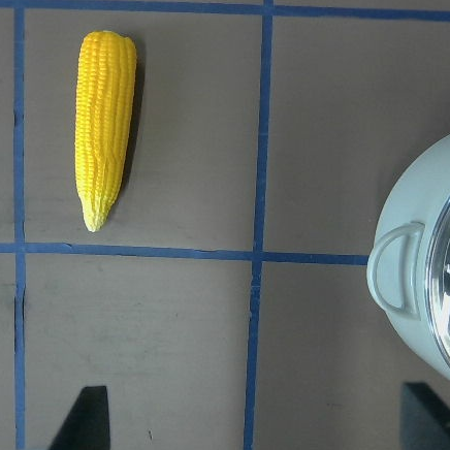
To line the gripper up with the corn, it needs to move 0.110 m to the left.
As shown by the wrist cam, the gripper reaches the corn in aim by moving up.
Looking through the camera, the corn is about 0.427 m away.
